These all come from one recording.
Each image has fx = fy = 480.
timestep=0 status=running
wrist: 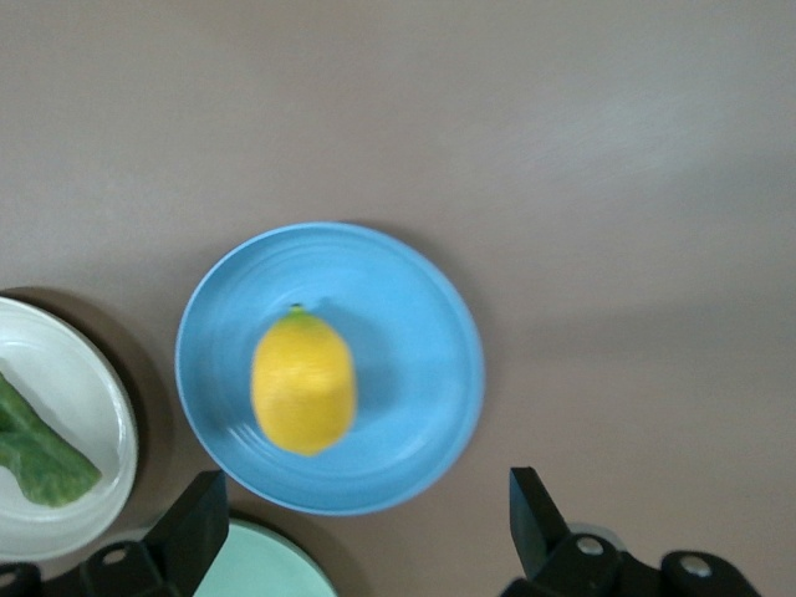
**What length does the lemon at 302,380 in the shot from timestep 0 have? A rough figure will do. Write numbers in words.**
nine centimetres

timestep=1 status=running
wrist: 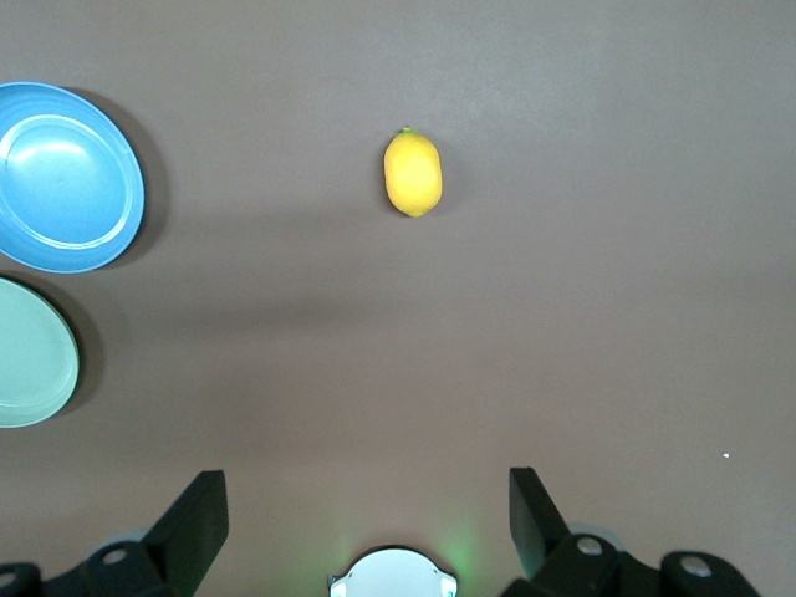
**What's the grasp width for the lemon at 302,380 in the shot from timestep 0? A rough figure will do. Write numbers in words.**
six centimetres

